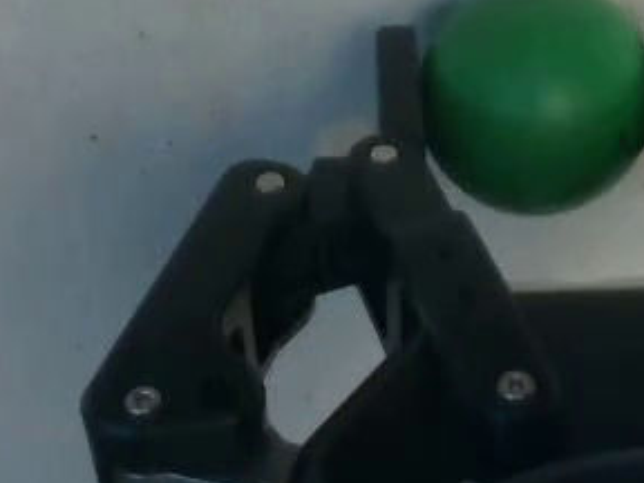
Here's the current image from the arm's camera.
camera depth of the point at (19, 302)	31 cm
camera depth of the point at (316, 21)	26 cm
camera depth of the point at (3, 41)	27 cm
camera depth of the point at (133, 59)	27 cm
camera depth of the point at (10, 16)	26 cm
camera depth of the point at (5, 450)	34 cm
